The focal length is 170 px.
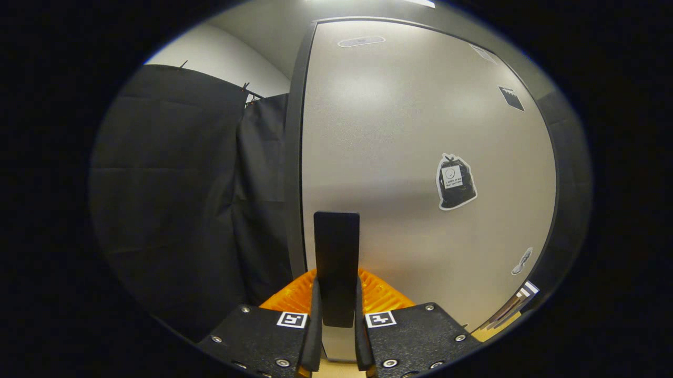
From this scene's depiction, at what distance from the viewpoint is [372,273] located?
145 mm

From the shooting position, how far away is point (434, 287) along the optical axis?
13.3cm

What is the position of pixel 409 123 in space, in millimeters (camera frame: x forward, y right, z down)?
(128, 59, -72)

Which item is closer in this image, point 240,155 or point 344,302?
point 344,302

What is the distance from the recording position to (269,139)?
1029 millimetres

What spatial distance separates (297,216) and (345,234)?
0.059 metres

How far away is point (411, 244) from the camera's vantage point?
0.136m

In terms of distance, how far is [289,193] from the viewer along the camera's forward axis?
0.154 metres

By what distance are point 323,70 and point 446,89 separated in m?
0.131

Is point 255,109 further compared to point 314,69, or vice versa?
point 255,109

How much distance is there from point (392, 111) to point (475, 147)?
8.6 cm

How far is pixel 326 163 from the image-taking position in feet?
0.480

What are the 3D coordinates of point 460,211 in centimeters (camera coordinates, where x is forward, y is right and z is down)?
(12.5, 10.5, 1.6)

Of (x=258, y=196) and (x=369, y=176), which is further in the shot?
(x=258, y=196)

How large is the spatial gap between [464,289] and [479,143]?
0.578 feet

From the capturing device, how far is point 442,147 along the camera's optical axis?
124 millimetres

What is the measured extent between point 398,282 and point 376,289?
0.054 m

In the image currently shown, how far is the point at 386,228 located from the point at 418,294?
9.5 cm

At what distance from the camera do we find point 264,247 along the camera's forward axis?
0.900 meters

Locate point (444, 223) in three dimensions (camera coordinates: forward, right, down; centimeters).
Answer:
(12.9, 9.0, 2.7)

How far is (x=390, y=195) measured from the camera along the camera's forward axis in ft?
0.451
